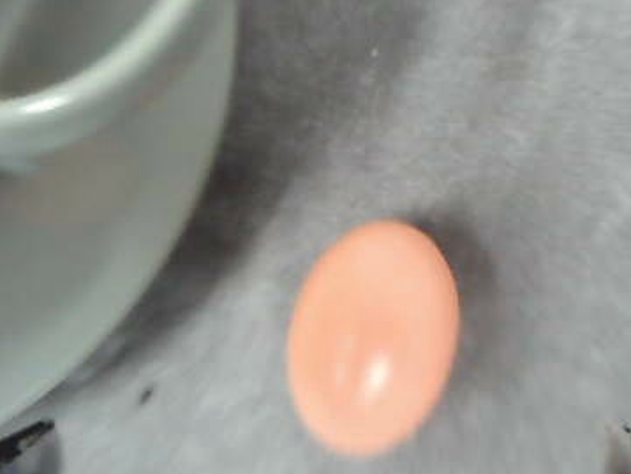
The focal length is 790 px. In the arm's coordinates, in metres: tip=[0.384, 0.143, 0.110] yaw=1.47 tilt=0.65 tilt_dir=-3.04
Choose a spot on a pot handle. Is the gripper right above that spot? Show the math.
Pot handle: pixel (2, 134)
Where the gripper would land: (394, 468)
Error right in the image ≈ -0.051 m
Error up in the image ≈ 0.044 m
Image right, in the arm's axes = (cos(yaw), sin(yaw)) = (cos(1.47), sin(1.47)) = (0.101, 0.995)
Image up, in the arm's axes = (-sin(yaw), cos(yaw)) = (-0.995, 0.101)
Move = error right × image right + error up × image up = -0.051 × (0.101, 0.995) + 0.044 × (-0.995, 0.101) = (-0.049, -0.046) m
New position = tip + move = (0.384, 0.143) + (-0.049, -0.046) = (0.335, 0.097) m
Length of the move = √((-0.049)² + (-0.046)²) = 0.067 m
Lined up (within 0.02 m)? 0.067 ≥ 0.02, so no
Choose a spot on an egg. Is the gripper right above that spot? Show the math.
Egg: pixel (374, 326)
Where the gripper would land: (394, 468)
Error right in the image ≈ -0.002 m
Error up in the image ≈ 0.032 m
Image right, in the arm's axes = (cos(yaw), sin(yaw)) = (cos(1.47), sin(1.47)) = (0.101, 0.995)
Image up, in the arm's axes = (-sin(yaw), cos(yaw)) = (-0.995, 0.101)
Move = error right × image right + error up × image up = -0.002 × (0.101, 0.995) + 0.032 × (-0.995, 0.101) = (-0.032, 0.001) m
New position = tip + move = (0.384, 0.143) + (-0.032, 0.001) = (0.352, 0.144) m
Length of the move = √((-0.032)² + 0.001²) = 0.032 m
Lined up (within 0.02 m)? 0.032 ≥ 0.02, so no
